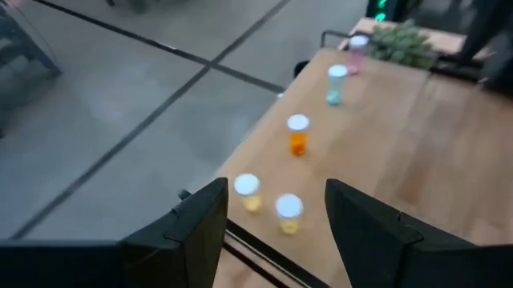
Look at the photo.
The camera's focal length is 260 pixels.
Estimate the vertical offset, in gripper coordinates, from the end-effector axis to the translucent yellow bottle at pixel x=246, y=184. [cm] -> down: 8 centimeters
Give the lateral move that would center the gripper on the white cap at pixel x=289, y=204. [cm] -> right: 2 centimeters
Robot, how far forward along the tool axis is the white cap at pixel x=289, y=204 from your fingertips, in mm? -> 132 millimeters
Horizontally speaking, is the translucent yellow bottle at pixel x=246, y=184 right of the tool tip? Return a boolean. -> false
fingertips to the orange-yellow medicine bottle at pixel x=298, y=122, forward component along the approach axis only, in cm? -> 22 centimeters
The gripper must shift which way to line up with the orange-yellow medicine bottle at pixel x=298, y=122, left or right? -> right
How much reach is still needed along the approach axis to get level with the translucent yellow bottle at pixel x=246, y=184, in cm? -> 16 centimeters
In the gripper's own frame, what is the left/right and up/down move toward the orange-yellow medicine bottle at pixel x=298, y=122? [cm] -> right: 4 centimeters, down: 3 centimeters
